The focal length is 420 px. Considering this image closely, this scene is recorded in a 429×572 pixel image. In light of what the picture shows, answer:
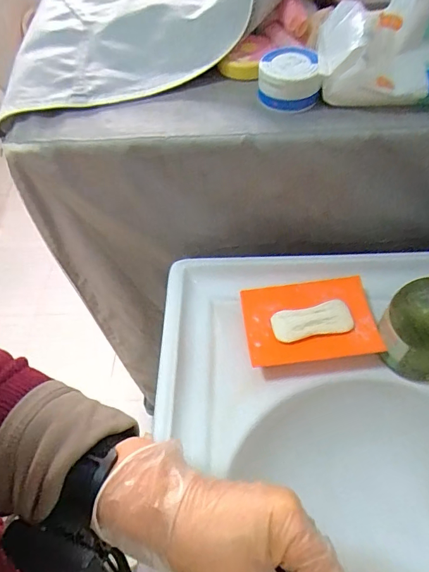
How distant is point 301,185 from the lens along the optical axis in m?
0.484

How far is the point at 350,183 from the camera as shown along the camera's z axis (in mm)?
477

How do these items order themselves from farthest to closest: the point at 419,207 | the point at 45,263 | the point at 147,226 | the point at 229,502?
the point at 45,263 > the point at 147,226 > the point at 419,207 > the point at 229,502

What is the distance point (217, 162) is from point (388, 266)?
245 mm

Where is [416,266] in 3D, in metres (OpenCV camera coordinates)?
(0.247, -0.024, 0.507)

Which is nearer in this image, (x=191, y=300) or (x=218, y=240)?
(x=191, y=300)

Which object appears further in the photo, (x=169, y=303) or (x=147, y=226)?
(x=147, y=226)

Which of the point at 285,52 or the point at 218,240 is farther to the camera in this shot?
the point at 218,240

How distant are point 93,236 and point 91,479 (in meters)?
0.392

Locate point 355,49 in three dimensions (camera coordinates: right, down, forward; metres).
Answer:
(0.141, -0.236, 0.415)

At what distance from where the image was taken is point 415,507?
17.84 inches

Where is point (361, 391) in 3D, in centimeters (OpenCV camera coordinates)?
(16.1, 11.6, 45.4)

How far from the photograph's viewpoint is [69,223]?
0.556 meters

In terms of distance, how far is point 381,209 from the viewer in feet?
1.650

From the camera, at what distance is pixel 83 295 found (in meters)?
0.680

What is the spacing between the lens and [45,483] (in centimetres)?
24.5

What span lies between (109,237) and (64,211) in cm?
6.9

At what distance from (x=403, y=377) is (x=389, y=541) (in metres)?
0.185

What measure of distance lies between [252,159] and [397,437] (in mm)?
344

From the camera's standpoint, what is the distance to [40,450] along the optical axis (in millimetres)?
252

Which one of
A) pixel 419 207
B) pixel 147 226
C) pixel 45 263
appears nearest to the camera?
pixel 419 207

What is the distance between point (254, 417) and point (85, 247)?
339 millimetres

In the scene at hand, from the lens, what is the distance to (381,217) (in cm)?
51.3
